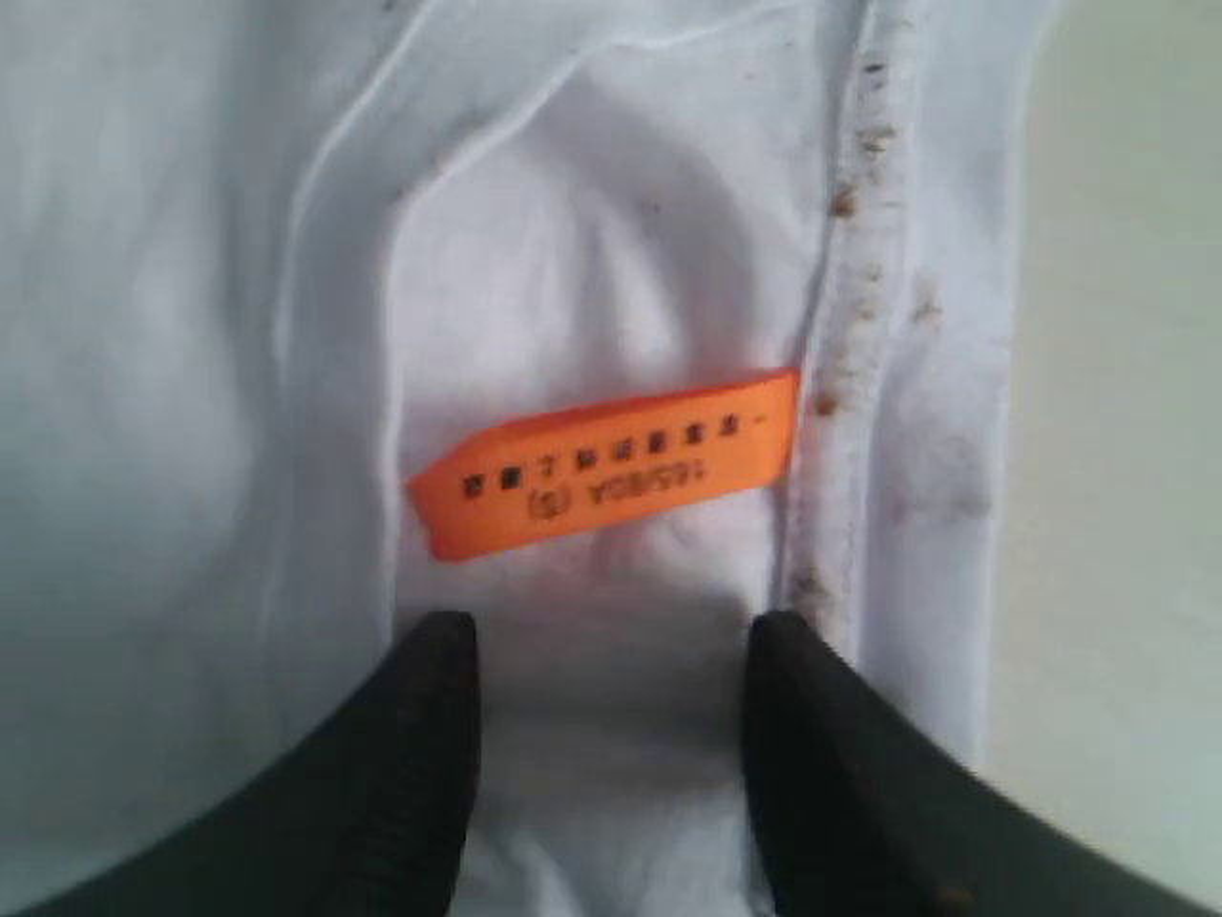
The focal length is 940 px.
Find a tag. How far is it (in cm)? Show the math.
Pixel: (602, 463)
Endpoints: (413, 508), (797, 416)
Apparent span = √((797 − 413)² + (508 − 416)²) = 395 px
True span ≈ 5.0 cm
Distance = focal length × true span ÷ apparent span = 940 × 5.0 ÷ 395 = 11.9 cm
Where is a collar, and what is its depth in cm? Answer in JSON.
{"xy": [850, 344], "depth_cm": 12.3}
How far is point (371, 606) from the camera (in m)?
0.12
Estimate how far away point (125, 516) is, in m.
0.12
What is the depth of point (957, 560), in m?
0.12
